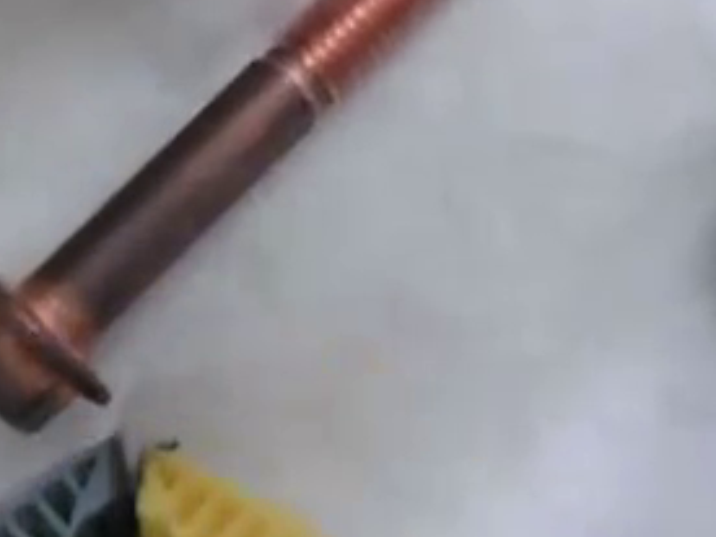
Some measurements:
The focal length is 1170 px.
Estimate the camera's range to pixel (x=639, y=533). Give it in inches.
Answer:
6.4
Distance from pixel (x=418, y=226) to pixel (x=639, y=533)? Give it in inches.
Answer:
2.0
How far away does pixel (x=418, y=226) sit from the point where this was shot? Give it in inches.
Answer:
6.1
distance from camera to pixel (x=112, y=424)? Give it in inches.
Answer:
5.8
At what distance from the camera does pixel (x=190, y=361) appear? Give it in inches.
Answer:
5.9
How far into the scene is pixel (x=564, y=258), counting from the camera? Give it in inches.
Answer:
6.3
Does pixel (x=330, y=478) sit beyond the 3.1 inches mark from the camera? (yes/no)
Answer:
Yes.
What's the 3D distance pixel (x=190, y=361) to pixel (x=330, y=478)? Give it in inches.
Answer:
0.9
